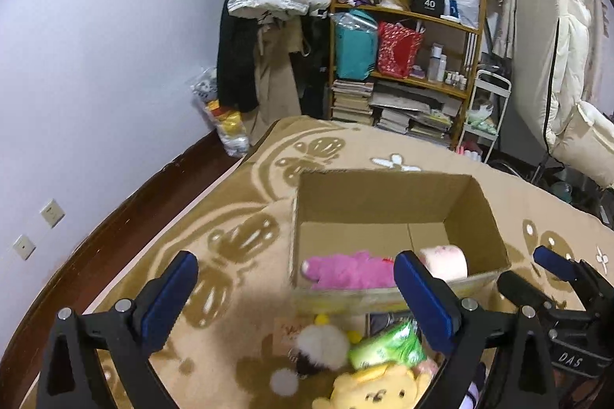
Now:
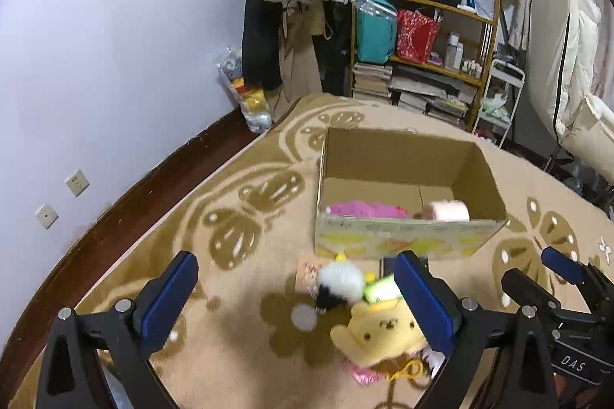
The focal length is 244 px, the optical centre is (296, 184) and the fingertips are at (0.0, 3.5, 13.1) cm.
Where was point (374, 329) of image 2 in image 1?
[360, 403]
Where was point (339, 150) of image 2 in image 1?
[315, 195]
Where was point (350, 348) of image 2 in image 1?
out of view
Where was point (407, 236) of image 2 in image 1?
[395, 298]
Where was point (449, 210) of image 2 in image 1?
[444, 260]
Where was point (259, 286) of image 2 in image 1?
[233, 348]
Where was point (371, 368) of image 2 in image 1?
out of view
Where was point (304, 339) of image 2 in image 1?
[286, 406]
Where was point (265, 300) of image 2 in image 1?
[240, 364]
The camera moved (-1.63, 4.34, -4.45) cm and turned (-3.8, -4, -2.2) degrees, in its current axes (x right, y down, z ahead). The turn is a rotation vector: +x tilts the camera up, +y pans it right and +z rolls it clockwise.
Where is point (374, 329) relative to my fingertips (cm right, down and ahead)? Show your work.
In image 1: (360, 403)
Lens distortion: too large to triangulate
Depth by eye ~ 19.1 cm
Right of the camera ~ 7.4 cm
Down from the camera ~ 13.8 cm
Offset = (right, down, depth) - fingertips = (7.4, 13.8, 19.1) - (0.0, 3.5, 13.1) = (7.4, 10.3, 6.0) cm
Between the fingers? no
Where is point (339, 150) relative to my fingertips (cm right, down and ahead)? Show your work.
In image 1: (315, 195)
Lens distortion: small
Without the rotation = (315, 195) rotated by (3.8, 4, 2.2) degrees = (332, 180)
Disparity in y = 180 - 150 = 30 px
Pixels from centre = 180 - 184 = -4 px
Depth = (focal length * move down - pixels from centre * move ahead) / disparity = (244 * 4.34 - (-4) * (-4.45)) / 30 = (1058.96 - 17.8) / 30 = 1041.16 / 30 = 34.7 cm
Right of the camera = (x - centre x) * depth / focal length = (339 - 296) * 34.7 / 244 = 6.1 cm
Down from the camera = (y - centre y) * depth / focal length = (150 - 184) * 34.7 / 244 = -4.8 cm
Offset = (right, down, depth) - fingertips = (6.1, -4.8, 34.7) - (0.0, 3.5, 13.1) = (6.1, -8.3, 21.6) cm
Between the fingers? no
